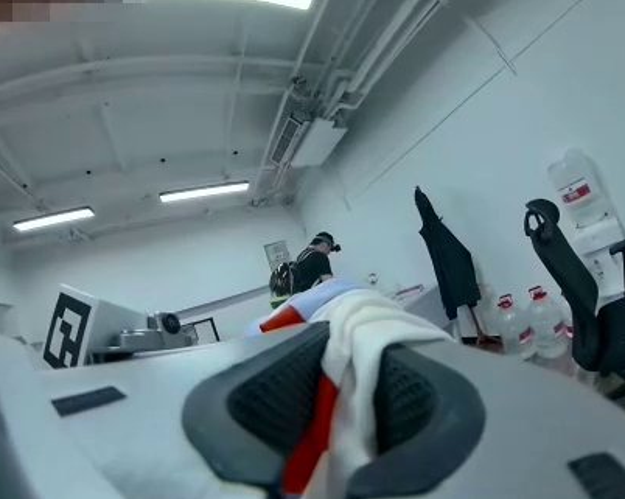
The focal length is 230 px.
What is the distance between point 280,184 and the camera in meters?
3.791

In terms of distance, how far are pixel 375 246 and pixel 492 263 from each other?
4.644ft

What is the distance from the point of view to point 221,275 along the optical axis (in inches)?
150.18

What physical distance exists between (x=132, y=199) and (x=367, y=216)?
11.555 feet

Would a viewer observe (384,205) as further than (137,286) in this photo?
No

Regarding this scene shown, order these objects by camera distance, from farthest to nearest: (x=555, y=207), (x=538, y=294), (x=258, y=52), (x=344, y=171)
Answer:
(x=344, y=171)
(x=258, y=52)
(x=538, y=294)
(x=555, y=207)

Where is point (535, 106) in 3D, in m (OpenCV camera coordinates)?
(1.467, -0.881, 0.943)

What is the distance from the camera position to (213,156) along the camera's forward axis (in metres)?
3.028

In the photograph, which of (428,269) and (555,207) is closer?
(555,207)

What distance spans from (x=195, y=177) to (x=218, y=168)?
0.379m

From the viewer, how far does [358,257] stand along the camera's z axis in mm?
3217

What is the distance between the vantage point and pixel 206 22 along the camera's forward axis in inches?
52.93

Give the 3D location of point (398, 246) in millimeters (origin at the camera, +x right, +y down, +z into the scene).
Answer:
(942, -14, 2479)

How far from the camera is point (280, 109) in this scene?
198.7cm

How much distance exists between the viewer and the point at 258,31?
5.101 feet

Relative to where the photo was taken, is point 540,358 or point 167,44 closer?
point 540,358

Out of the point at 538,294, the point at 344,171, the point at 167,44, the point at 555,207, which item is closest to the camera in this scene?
the point at 555,207

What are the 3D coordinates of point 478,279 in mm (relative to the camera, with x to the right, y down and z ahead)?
(1381, 303, 1726)

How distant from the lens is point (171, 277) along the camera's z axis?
137.95 inches

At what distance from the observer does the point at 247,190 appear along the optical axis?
3.786 meters

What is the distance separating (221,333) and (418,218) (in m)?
3.276

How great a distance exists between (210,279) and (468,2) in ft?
15.180

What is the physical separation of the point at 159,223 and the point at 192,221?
0.536 metres
